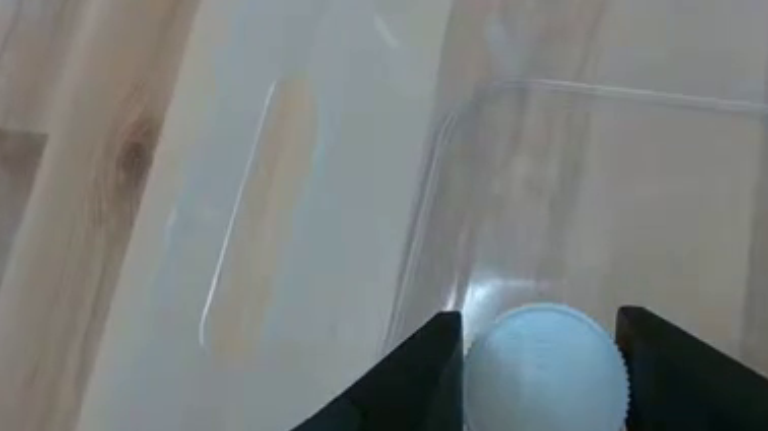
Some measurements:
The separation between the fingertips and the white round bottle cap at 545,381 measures 1.2 cm.
